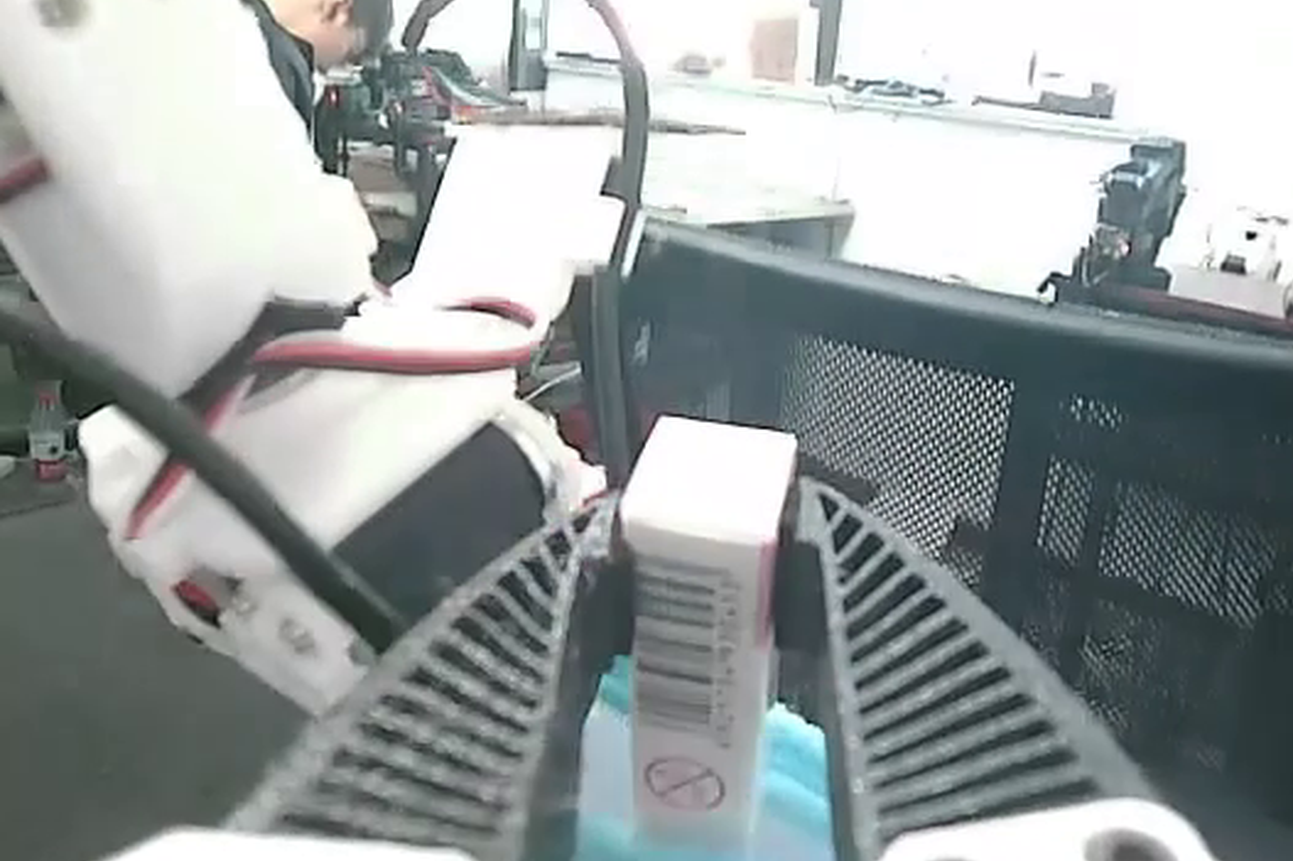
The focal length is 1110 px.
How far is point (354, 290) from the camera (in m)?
0.15
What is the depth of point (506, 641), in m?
0.10
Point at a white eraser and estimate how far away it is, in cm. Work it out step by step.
Location: (705, 494)
Opposite edges: (635, 626), (772, 641)
Apparent size = √((772 - 635)² + (641 - 626)²) = 138 px
True size ≈ 1.6 cm
Depth = focal length · true size / apparent size = 1110 · 1.6 / 138 = 12.9 cm
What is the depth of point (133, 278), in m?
0.12
